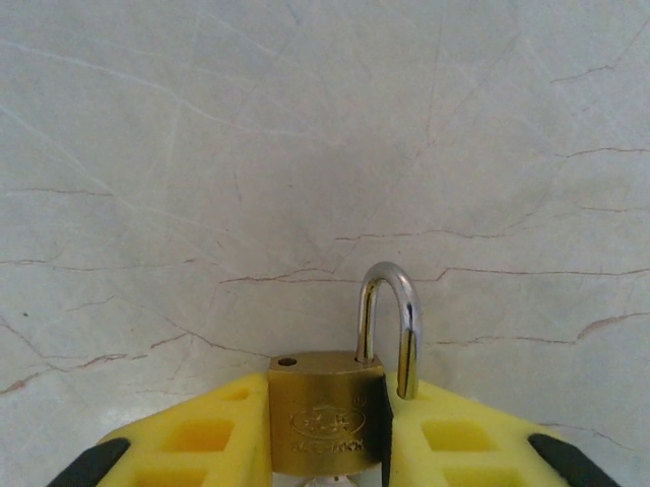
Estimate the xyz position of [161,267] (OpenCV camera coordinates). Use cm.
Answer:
(-3.7, 0.5, 9.2)

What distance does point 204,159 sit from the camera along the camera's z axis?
0.290ft

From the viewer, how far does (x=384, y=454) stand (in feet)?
0.271

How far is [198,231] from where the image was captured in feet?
0.298

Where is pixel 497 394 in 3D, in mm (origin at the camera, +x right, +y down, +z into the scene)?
(42, 35, 93)

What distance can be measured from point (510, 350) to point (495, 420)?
0.028 meters

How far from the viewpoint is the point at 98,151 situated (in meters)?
0.089

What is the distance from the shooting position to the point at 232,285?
92mm

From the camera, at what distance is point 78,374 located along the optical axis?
3.81 inches

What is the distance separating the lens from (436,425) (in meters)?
0.070

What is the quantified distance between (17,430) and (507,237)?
0.419 feet

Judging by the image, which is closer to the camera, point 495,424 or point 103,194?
point 495,424

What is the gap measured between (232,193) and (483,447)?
69mm

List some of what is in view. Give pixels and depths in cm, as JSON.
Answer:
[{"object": "brass padlock", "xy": [327, 411], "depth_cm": 8.2}]

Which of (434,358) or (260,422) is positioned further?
(434,358)

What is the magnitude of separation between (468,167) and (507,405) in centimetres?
5.6

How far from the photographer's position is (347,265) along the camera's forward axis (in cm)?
9.0

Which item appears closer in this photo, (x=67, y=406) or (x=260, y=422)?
(x=260, y=422)
